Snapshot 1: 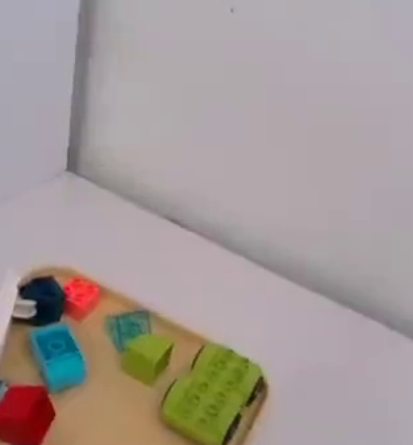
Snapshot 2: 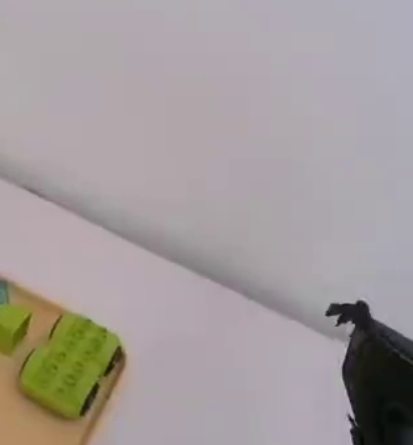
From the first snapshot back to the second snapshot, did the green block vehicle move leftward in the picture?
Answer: yes
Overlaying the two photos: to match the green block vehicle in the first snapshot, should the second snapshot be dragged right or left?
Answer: right
